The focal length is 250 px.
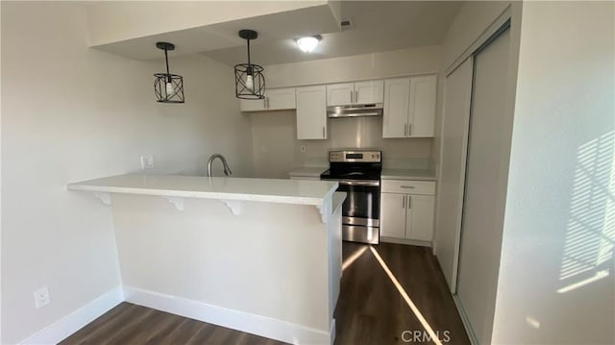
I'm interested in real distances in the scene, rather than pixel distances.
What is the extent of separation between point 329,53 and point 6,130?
2836 millimetres

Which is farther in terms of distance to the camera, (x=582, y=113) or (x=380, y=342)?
(x=380, y=342)

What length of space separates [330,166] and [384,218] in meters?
1.12

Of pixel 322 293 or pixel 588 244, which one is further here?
pixel 322 293

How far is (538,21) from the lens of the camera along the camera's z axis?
1.08 meters

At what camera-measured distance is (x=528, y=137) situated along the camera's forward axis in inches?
45.6

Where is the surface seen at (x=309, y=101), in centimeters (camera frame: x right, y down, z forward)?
(3, -98, 351)

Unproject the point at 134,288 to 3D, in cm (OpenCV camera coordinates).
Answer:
(-146, 98, 215)

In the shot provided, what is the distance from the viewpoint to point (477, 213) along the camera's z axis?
1.71m

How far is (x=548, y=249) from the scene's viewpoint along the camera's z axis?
122 cm

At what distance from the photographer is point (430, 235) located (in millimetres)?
3047

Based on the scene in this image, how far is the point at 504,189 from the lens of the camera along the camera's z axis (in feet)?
4.07

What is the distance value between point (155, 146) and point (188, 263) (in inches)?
45.3

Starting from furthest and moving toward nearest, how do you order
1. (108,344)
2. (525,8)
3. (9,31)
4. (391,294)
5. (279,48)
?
(279,48)
(391,294)
(108,344)
(9,31)
(525,8)

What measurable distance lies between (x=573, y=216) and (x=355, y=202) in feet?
6.97

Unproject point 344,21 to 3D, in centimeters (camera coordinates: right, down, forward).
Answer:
(32, -131, 221)

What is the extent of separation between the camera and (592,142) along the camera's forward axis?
1.11 m

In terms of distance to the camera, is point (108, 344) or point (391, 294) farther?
point (391, 294)

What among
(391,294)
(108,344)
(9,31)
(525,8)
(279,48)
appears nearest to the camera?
(525,8)

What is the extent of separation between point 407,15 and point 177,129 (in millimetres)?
2409

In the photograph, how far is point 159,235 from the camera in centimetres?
198

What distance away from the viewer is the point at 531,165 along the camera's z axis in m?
1.17

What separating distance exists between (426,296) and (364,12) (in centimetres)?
243
